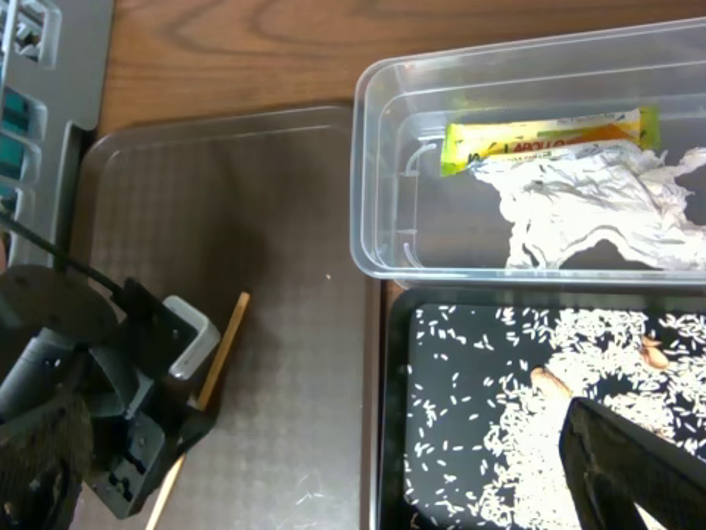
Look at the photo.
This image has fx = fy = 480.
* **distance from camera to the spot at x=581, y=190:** 32.0 cm
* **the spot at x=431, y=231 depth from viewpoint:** 36.2 cm
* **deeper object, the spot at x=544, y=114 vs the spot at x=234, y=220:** the spot at x=234, y=220
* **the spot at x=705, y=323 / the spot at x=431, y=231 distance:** 18.1 cm
